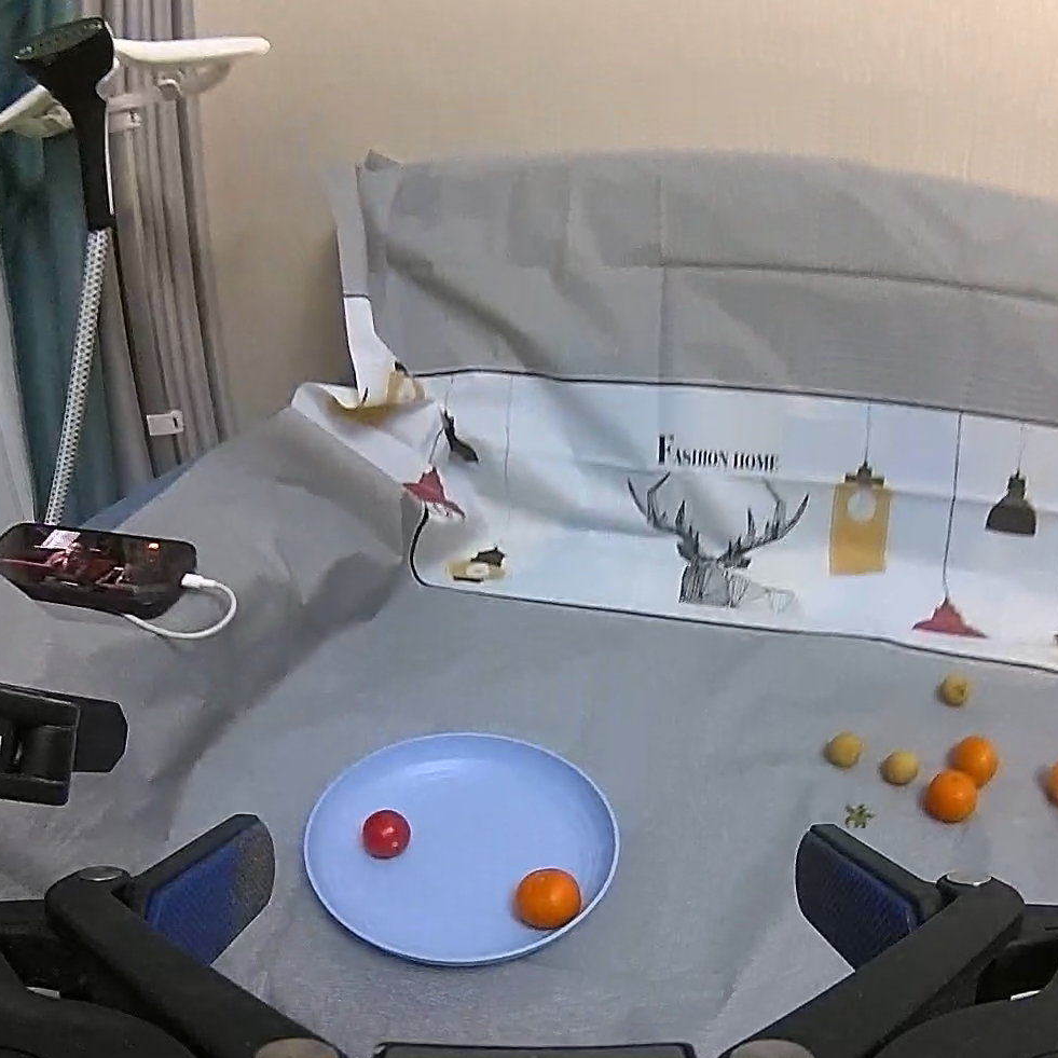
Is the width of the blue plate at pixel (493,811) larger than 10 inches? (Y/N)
N
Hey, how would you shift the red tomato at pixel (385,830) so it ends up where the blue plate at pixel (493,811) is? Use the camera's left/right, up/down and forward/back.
right 2.6 inches, up 0.2 inches, forward 1.6 inches
